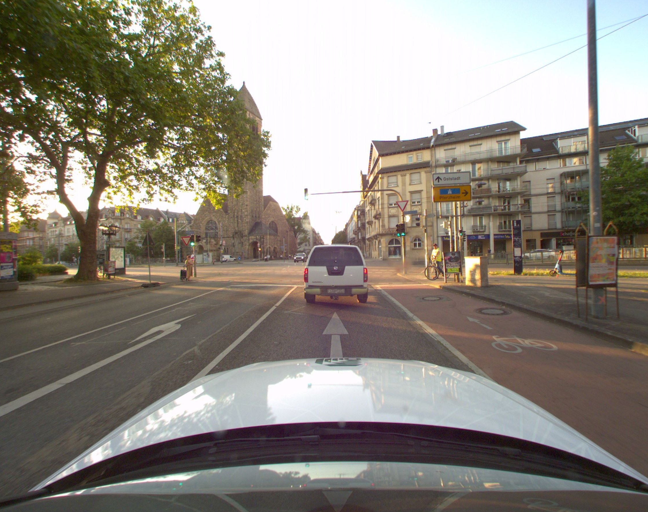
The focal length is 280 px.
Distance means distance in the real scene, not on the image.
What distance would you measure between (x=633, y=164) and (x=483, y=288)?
42232 millimetres

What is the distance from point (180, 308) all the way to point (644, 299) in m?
12.1

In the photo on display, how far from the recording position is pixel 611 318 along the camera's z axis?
485 centimetres

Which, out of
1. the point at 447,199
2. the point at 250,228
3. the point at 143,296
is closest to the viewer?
the point at 447,199

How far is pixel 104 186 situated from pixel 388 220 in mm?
39726

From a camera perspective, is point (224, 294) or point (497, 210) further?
point (497, 210)

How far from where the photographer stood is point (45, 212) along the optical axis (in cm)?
2188

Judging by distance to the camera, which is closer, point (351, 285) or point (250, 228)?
point (351, 285)

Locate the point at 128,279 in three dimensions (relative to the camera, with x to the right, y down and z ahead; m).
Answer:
(-13.55, 1.64, 20.06)

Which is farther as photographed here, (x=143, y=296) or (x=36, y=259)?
(x=36, y=259)

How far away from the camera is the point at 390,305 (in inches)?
310

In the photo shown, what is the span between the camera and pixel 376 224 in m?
55.7

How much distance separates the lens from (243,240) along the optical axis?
252 ft

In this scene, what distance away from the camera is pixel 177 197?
23.9 metres

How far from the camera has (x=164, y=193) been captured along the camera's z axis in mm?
25473

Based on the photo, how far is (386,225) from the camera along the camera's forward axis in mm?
48741

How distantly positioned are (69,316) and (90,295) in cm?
502

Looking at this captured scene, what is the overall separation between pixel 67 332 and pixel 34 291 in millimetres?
11669

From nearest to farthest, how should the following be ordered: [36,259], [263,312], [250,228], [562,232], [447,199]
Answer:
1. [263,312]
2. [447,199]
3. [36,259]
4. [562,232]
5. [250,228]

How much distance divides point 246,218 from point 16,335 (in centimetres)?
7238

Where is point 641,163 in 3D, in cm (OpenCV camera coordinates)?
(3846, -1103, 3222)

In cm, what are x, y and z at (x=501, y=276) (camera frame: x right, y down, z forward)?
(861, 95, 1325)

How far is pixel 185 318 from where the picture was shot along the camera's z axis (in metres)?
6.91
